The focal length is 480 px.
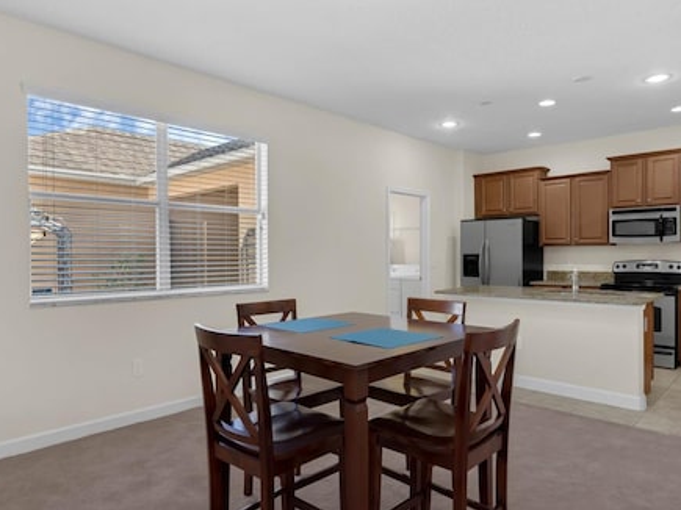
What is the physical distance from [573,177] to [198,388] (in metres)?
4.97

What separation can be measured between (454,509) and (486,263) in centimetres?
475

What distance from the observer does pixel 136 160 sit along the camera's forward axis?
3.55 metres

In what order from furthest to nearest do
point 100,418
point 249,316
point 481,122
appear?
point 481,122 > point 100,418 > point 249,316

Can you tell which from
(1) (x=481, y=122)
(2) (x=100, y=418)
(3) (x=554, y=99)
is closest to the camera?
(2) (x=100, y=418)

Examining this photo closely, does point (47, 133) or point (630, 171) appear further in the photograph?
point (630, 171)

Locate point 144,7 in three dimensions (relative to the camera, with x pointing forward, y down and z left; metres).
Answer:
(2.79, -1.45, 1.14)

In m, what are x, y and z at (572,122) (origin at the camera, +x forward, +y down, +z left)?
(5.17, -1.47, -2.57)

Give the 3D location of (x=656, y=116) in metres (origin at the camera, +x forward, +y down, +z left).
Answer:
(4.92, -1.47, -3.36)

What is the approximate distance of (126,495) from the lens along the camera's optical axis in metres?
2.50

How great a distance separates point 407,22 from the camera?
2.91 meters

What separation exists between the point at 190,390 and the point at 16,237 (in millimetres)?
1650

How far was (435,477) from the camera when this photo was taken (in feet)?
8.67

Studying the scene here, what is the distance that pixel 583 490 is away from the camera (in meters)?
2.46

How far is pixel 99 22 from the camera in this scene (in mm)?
2986

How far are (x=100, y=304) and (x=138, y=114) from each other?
4.52ft

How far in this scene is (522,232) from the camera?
5.84 meters

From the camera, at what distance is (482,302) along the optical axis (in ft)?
14.7

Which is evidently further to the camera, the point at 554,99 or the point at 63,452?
the point at 554,99

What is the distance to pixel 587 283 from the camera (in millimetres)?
5873

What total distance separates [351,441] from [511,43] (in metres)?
2.83

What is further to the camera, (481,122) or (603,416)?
(481,122)

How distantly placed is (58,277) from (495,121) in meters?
4.33
